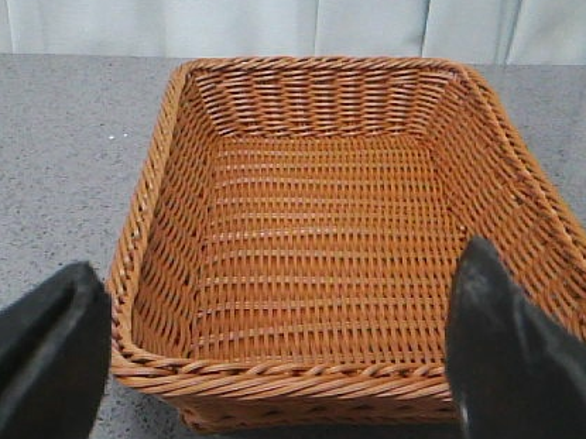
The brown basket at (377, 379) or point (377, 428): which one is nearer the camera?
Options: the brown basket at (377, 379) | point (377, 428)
the brown basket at (377, 379)
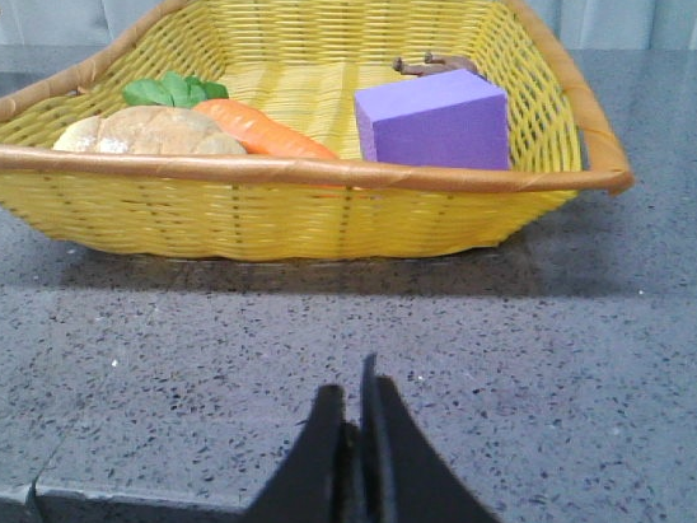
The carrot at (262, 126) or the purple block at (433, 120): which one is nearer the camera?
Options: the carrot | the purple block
the purple block
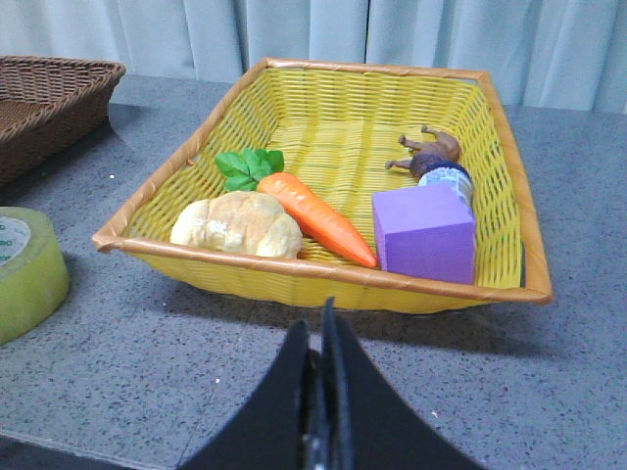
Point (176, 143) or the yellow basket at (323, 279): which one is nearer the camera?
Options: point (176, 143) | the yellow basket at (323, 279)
the yellow basket at (323, 279)
